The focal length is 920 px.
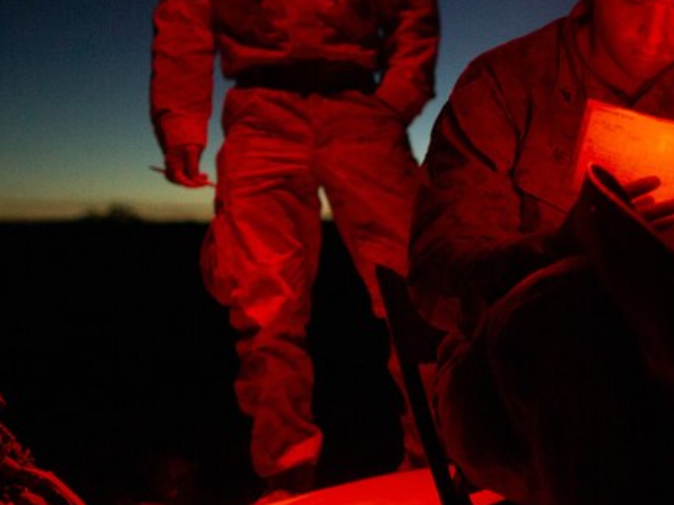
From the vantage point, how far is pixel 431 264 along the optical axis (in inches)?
90.1

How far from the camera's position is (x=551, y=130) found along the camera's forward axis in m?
2.51

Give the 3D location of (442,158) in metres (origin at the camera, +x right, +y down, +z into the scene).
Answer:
(0.29, -0.26, 2.50)

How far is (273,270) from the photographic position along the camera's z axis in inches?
174

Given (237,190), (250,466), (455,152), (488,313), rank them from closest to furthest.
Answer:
1. (488,313)
2. (455,152)
3. (237,190)
4. (250,466)

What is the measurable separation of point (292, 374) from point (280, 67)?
1446mm

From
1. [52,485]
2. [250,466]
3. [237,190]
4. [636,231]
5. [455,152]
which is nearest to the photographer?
[636,231]

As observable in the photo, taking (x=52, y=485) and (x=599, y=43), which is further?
(x=52, y=485)

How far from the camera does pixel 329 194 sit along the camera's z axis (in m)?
4.53

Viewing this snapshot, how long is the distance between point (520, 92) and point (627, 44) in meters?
0.33

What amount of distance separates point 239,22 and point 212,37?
7.4 inches

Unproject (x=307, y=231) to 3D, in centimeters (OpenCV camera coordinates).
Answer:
(-13, -11, 457)

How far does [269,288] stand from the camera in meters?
4.44

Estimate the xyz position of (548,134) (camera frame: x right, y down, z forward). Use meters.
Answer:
(0.59, -0.33, 2.51)

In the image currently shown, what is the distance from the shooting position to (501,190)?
2.45m

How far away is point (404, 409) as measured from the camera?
5.38 metres

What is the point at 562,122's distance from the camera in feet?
8.20

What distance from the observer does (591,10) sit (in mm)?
2577

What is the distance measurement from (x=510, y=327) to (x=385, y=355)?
771cm

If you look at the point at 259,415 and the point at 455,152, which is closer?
the point at 455,152

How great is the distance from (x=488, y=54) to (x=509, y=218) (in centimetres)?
55

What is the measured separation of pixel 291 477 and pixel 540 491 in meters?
2.40

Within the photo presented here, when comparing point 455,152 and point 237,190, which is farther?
point 237,190
